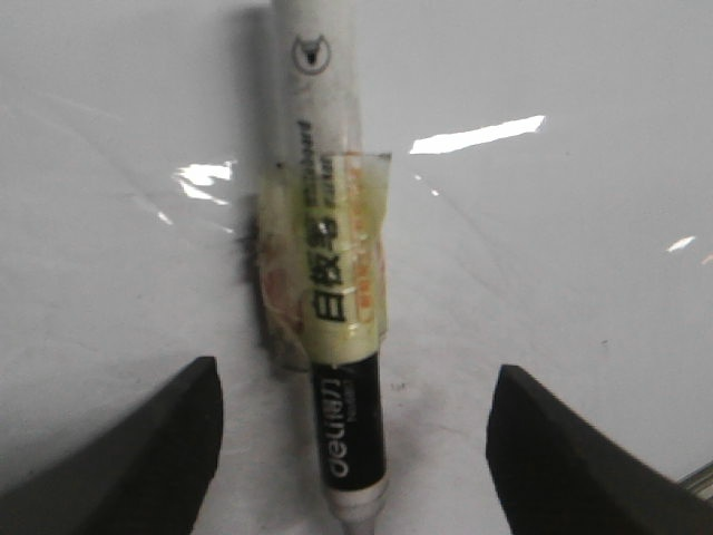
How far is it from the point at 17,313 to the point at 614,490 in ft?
0.327

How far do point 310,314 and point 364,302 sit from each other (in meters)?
0.011

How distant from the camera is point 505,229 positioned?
143 millimetres

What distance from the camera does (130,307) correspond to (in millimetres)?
107

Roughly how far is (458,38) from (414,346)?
0.074 m

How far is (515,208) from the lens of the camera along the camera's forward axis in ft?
0.471

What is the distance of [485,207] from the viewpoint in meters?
0.139

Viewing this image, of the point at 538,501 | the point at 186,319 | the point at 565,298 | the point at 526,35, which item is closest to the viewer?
the point at 538,501

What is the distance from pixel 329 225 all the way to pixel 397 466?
7.4 cm

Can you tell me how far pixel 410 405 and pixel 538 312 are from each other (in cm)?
4.5

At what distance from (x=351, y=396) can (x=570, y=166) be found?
0.289 feet

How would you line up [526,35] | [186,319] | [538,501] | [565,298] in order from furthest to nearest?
1. [565,298]
2. [526,35]
3. [186,319]
4. [538,501]

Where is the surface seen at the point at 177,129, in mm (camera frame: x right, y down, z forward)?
(-34, -22, 105)

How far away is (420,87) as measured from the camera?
0.125 metres

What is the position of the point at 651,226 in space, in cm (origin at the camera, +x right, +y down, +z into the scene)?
(8.9, -0.6, 16.8)

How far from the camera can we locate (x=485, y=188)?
0.138 meters

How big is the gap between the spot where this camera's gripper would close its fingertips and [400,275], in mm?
32

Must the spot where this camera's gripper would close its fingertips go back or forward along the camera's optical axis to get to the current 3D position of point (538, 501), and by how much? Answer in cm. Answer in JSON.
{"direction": "back", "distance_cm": 2.5}

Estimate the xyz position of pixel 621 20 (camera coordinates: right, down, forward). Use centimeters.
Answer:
(7.0, -6.0, 14.8)

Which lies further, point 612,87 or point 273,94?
point 612,87

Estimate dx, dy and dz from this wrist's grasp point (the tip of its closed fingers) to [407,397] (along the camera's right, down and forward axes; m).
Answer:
(0.013, 0.005, 0.023)

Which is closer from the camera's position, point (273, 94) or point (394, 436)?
point (273, 94)

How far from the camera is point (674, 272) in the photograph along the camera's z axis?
17.6cm

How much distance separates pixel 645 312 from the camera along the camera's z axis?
17.3 centimetres

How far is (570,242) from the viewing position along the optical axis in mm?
154

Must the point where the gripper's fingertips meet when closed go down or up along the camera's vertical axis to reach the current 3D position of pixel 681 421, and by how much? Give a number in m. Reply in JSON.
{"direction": "down", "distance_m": 0.028}

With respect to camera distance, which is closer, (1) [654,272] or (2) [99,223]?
(2) [99,223]
